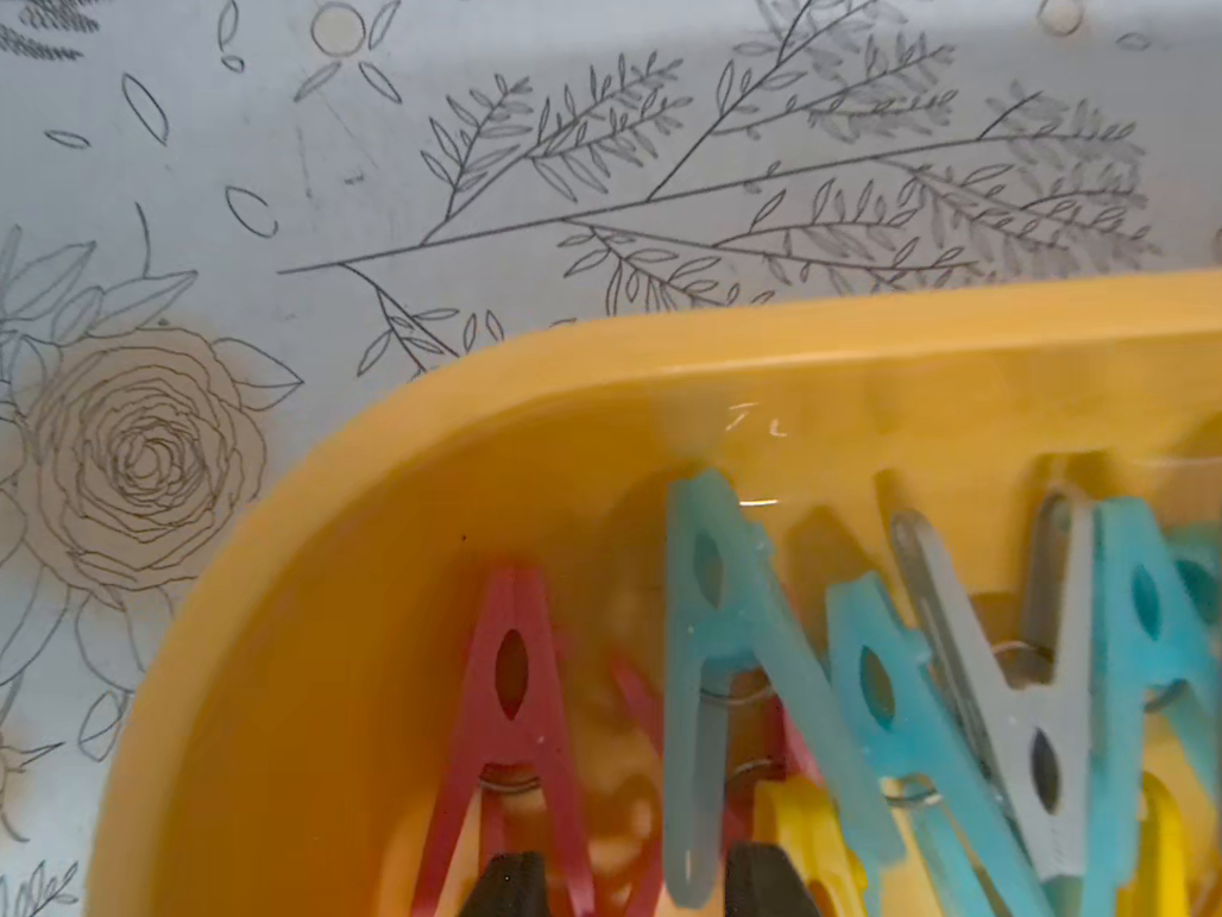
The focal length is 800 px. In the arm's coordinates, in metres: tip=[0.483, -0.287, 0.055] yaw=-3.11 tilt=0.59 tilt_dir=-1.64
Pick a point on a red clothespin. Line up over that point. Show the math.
Red clothespin: pixel (504, 736)
Spot straight below the gripper: (606, 793)
Offset right in the picture ≈ -0.016 m
Offset up in the picture ≈ 0.010 m
Picture right, in the arm's axes = (cos(yaw), sin(yaw)) = (cos(-3.11), sin(-3.11)) = (-1.000, -0.032)
Picture up, in the arm's axes = (-sin(yaw), cos(yaw)) = (0.032, -1.000)
Move = offset right × picture right + offset up × picture up = -0.016 × (-1.000, -0.032) + 0.010 × (0.032, -1.000) = (0.016, -0.009) m
Target = tip + move = (0.483, -0.287) + (0.016, -0.009) = (0.499, -0.296) m
Length of the move = √(0.016² + (-0.009)²) = 0.018 m
Already lined up (within 0.02 m)? 0.018 < 0.02, so yes
